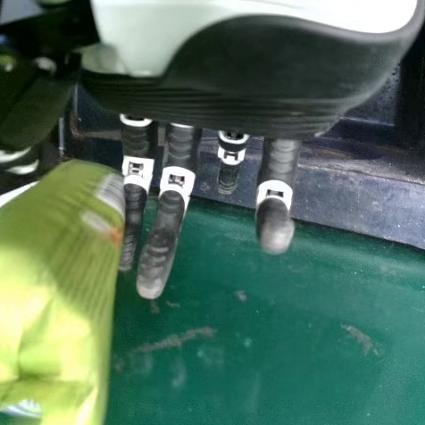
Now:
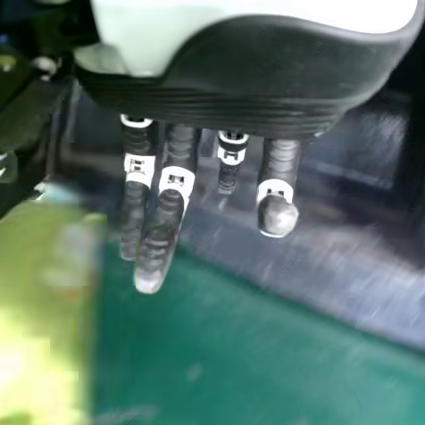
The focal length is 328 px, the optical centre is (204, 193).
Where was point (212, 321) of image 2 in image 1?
[247, 256]
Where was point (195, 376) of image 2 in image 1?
[244, 301]
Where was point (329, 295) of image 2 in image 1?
[352, 218]
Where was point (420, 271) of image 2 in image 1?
out of view
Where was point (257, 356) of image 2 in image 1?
[297, 279]
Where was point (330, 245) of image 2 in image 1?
[345, 173]
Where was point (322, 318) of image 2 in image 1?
[350, 241]
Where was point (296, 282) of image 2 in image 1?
[320, 210]
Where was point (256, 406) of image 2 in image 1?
[307, 319]
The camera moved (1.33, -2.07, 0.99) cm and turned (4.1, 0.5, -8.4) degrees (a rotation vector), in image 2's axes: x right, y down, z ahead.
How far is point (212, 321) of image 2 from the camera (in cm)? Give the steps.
In image 1: (247, 256)
Lens distortion: too large to triangulate
Depth by eye ≈ 18.9 cm
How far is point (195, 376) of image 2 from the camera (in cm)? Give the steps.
In image 1: (244, 301)
Lens distortion: too large to triangulate
Depth by eye ≈ 14.0 cm
